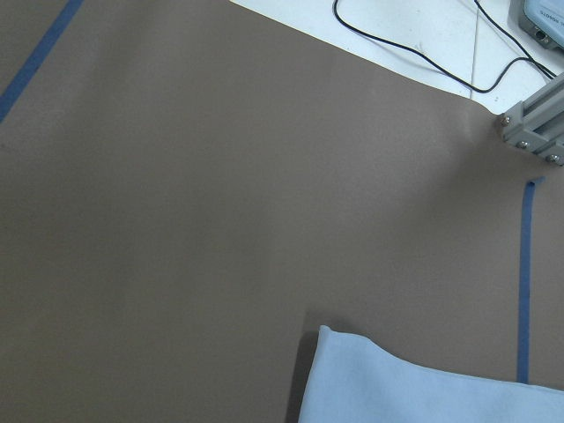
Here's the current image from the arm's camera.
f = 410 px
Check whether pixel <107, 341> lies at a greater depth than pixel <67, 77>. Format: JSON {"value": false}
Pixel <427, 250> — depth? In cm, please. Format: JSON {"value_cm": 31.4}
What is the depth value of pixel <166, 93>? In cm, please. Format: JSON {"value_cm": 30.1}
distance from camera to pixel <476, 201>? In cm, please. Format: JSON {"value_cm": 34.3}
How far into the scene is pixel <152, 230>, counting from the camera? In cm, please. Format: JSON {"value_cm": 26.3}
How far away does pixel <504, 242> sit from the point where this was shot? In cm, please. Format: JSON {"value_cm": 33.6}
